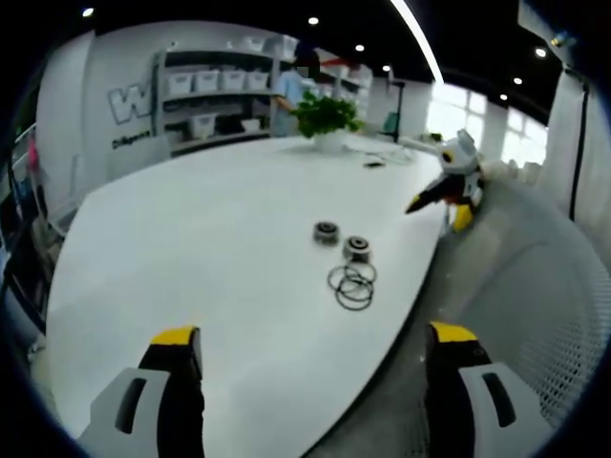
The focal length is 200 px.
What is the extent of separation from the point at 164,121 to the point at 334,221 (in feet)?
8.707

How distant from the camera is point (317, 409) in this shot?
0.399 feet

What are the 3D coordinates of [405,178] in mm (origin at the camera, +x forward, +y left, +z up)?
(680, -354, 208)

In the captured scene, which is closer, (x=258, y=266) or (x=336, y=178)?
(x=258, y=266)

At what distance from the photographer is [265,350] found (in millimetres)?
167

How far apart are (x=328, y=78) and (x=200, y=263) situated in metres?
3.956

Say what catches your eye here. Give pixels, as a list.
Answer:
- rubber rings [351,283]

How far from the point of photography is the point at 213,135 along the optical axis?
2025 mm

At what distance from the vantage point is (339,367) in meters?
0.157

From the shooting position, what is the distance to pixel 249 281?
239 mm

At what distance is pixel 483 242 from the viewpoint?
0.725 ft

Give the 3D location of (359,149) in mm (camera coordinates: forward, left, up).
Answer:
(1109, -293, 508)

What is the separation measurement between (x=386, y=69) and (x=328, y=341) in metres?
5.816

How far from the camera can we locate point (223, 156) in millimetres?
818

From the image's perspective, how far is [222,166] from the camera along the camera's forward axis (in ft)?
2.233

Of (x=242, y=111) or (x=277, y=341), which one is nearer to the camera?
(x=277, y=341)

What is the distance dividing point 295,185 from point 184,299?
0.396m

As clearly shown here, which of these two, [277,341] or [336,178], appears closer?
[277,341]
